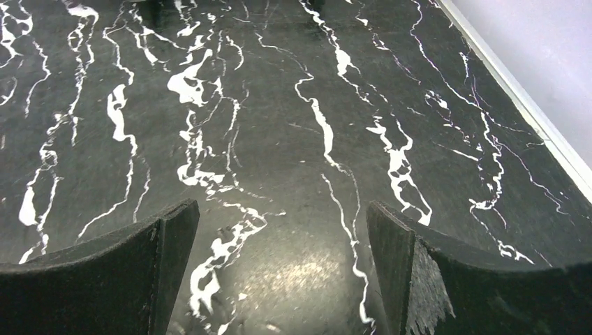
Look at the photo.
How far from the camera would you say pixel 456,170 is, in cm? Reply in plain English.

The camera sees pixel 456,170 at a depth of 20.5 cm.

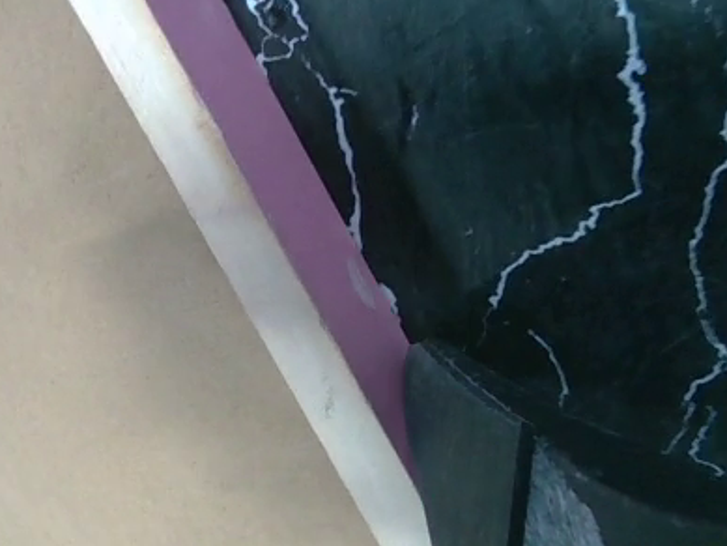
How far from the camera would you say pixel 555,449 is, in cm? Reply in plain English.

The camera sees pixel 555,449 at a depth of 9.6 cm.

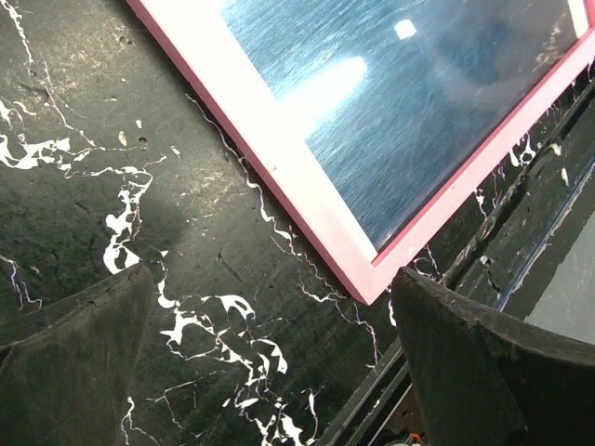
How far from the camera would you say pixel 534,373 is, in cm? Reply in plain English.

The camera sees pixel 534,373 at a depth of 7.0 cm.

